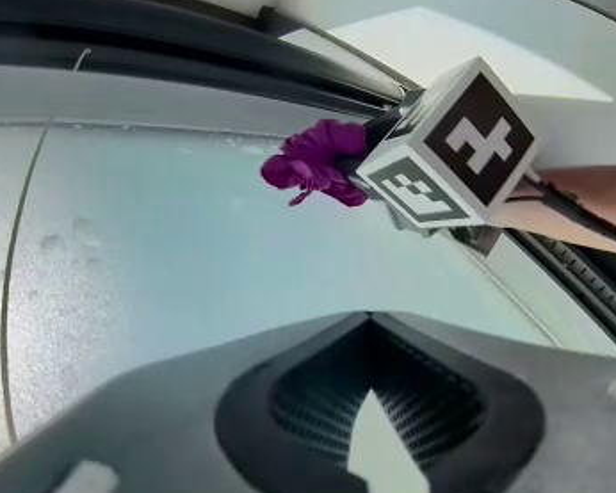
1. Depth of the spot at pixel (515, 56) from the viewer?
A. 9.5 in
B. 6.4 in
A
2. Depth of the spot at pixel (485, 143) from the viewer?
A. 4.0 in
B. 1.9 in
A
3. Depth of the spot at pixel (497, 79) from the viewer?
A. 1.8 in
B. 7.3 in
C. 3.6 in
C
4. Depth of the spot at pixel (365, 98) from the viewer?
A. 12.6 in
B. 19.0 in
A
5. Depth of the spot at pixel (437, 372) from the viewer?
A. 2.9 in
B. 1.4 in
A
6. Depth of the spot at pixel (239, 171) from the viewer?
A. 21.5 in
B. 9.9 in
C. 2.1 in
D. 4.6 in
B
